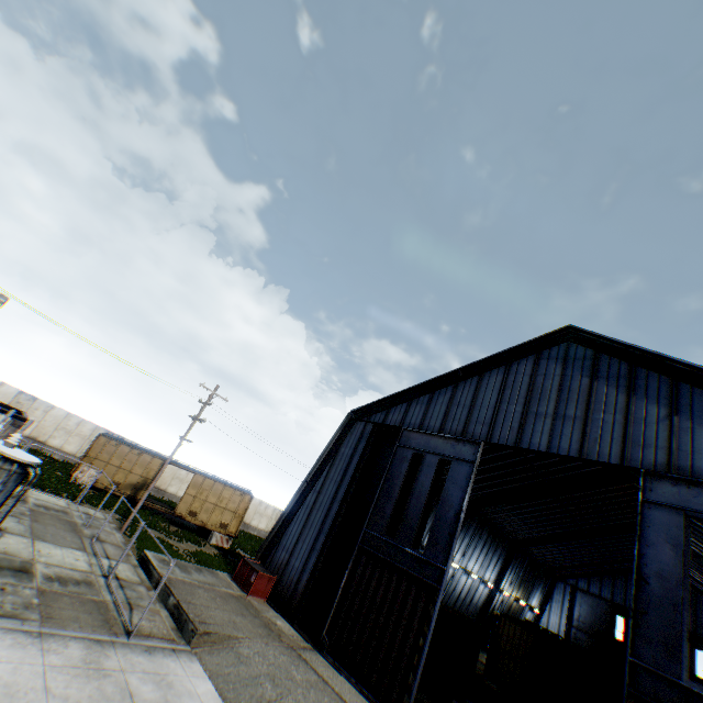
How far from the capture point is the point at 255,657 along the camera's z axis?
471 inches

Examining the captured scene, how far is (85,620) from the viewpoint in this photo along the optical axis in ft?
33.7

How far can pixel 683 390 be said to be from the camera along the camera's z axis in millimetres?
12766

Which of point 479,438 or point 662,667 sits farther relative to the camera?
point 479,438

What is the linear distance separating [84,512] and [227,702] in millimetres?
15069

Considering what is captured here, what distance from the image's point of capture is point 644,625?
32.7ft

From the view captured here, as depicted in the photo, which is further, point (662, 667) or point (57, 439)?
point (57, 439)

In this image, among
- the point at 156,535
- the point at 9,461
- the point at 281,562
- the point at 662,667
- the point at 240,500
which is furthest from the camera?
the point at 240,500

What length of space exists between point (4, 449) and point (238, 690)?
1017 cm

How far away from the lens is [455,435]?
17.4 meters

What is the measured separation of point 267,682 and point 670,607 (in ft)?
39.4

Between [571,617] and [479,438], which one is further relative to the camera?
[571,617]

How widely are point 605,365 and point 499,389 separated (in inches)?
176

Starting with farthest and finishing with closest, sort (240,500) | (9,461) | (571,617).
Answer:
(571,617) > (240,500) > (9,461)

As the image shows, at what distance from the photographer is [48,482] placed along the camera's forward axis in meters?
21.0

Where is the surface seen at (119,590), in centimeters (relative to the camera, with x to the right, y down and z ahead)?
(-855, 879, 1294)

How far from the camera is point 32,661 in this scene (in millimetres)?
7883

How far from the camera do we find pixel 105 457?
26703 millimetres

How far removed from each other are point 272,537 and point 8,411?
14.1 m

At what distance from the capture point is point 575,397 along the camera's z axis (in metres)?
15.0

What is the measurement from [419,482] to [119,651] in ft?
40.0

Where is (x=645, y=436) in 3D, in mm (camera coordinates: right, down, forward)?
(10580, 3065, 12656)

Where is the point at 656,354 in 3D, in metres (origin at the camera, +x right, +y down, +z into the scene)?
(11.86, 0.11, 13.67)
